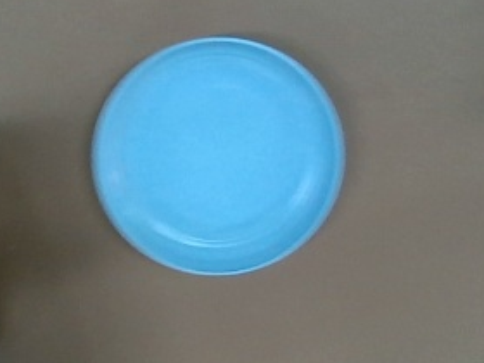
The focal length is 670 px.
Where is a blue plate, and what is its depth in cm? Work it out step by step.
Location: (218, 140)
Edges: (94, 156), (343, 156)
Size in pixels = 343 - 94 = 249 px
Real size ≈ 20.3 cm
Depth = focal length × real size / size in pixels = 670 × 20.3 / 249 = 54.6 cm
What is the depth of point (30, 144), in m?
0.561
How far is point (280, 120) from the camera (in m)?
0.547
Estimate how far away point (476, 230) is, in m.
0.587
